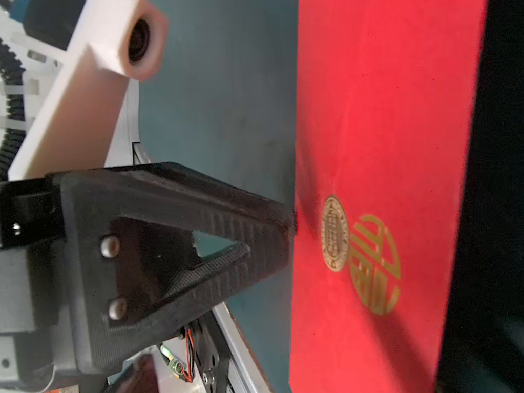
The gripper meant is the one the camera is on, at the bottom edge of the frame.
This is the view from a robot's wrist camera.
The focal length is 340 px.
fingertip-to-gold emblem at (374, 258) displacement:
right 0.03 meters, up 0.02 meters, forward 0.02 meters
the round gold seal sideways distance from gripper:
right 0.02 meters
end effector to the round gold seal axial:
0.04 meters
